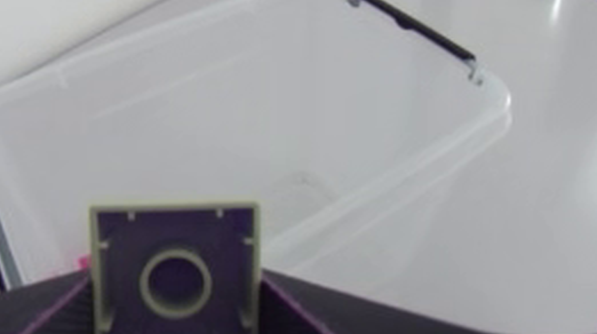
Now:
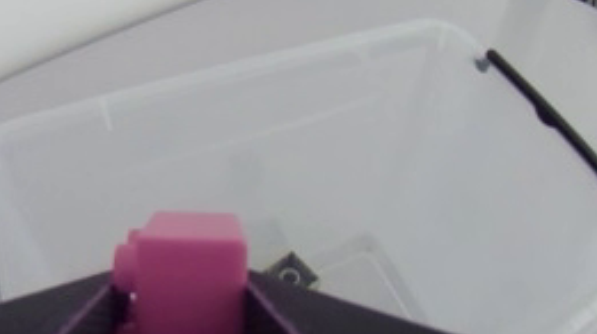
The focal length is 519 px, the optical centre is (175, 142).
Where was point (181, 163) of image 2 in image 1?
[125, 112]
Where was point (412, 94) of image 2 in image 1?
[305, 39]
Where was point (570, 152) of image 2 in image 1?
[428, 44]
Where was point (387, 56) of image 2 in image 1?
[275, 9]
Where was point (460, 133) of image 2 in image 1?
[350, 60]
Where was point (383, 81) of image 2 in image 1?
[276, 30]
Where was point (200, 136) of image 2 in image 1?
[135, 88]
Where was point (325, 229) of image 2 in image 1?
[261, 167]
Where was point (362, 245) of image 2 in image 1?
[299, 180]
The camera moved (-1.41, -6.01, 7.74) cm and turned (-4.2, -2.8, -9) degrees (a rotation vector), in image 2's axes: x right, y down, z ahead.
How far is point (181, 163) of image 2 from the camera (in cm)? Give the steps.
In image 1: (125, 112)
Lens distortion: small
Corrected for the turn = (125, 112) rotated by (4.2, 2.8, 9) degrees = (158, 68)
Parallax in y = 68 − 163 = -95 px
Pixels from centre = 68 − 142 = -74 px
Depth = (focal length × move down − pixels from centre × move ahead) ÷ parallax = (519 × (-6.01) − (-74) × 7.74) ÷ (-95) = (-3119.19 − (-572.76)) ÷ (-95) = -2546.43 ÷ (-95) = 26.8 cm
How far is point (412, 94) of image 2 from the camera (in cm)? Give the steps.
In image 1: (305, 39)
Lens distortion: too large to triangulate
Depth ≈ 29.7 cm
